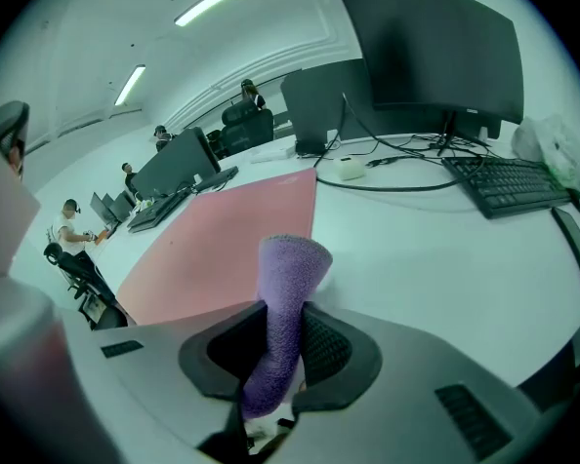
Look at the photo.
Question: Next: the spot at 177,252 or the purple cloth at 284,313, which is closer to the camera? Answer in a sentence.
Answer: Of the spot at 177,252 and the purple cloth at 284,313, the camera is closer to the purple cloth at 284,313.

Question: From the camera, how far is the spot at 206,223? Answer in a sentence.
Answer: The distance between the lens and the spot at 206,223 is 0.300 m.

Question: ok so the spot at 341,267 and the spot at 190,158, which one is further away from the camera in this shot
Answer in a sentence.
Answer: Of the spot at 341,267 and the spot at 190,158, the camera is farther from the spot at 190,158.

Question: Looking at this photo, what's the depth of the spot at 188,284? Answer in a sentence.
Answer: The camera is separated from the spot at 188,284 by 0.183 m.

Question: Which is further off, the spot at 321,187 or the spot at 170,309? Answer in a sentence.
Answer: Looking at the spot at 321,187 and the spot at 170,309, the one further back is the spot at 321,187.

